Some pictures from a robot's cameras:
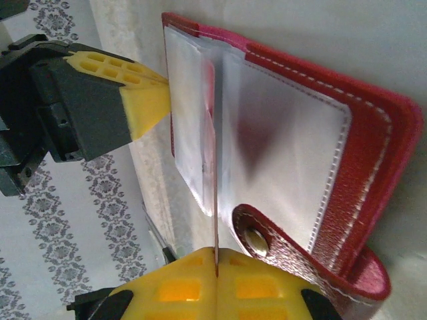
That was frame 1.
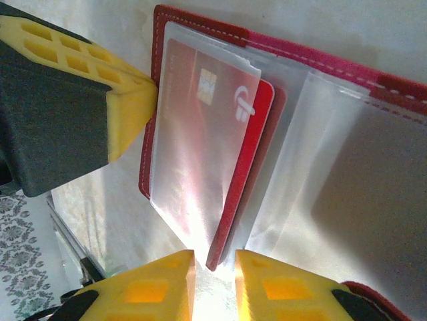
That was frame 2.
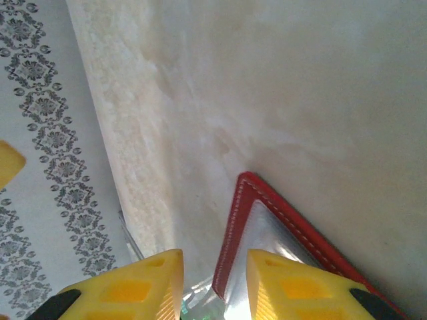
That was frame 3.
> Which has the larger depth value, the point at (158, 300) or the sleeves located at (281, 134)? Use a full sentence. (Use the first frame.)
When the point at (158, 300) and the sleeves located at (281, 134) are compared by camera distance, the farther is the sleeves located at (281, 134).
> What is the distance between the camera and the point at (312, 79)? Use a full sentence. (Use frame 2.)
By my estimate, the point at (312, 79) is 7.6cm from the camera.
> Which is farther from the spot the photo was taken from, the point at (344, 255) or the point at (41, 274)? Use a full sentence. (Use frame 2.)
Comparing the point at (344, 255) with the point at (41, 274), the object at greater depth is the point at (41, 274).
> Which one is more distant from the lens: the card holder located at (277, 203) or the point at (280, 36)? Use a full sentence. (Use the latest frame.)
Between the card holder located at (277, 203) and the point at (280, 36), the one lying at greater depth is the card holder located at (277, 203).
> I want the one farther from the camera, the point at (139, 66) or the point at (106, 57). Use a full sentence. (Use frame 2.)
Of the point at (139, 66) and the point at (106, 57), the one with the larger depth is the point at (139, 66).
